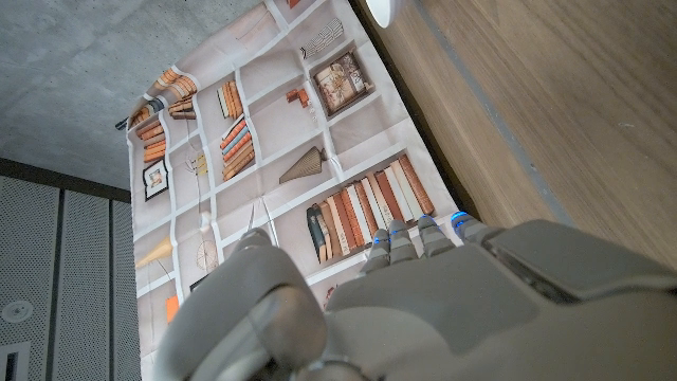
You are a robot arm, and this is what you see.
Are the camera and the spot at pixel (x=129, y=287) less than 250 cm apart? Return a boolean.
True

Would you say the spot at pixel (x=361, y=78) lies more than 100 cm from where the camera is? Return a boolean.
False

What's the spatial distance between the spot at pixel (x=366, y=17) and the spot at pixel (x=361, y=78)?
18.9 cm.

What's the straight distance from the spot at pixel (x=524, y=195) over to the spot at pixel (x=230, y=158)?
68.1 cm.

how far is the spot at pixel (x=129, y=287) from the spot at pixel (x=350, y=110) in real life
144.2 cm.

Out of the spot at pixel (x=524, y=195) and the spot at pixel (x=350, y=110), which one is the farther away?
The spot at pixel (x=350, y=110).

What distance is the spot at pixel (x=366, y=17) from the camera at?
64.6 cm.

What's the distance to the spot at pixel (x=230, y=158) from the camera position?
68.1 cm.

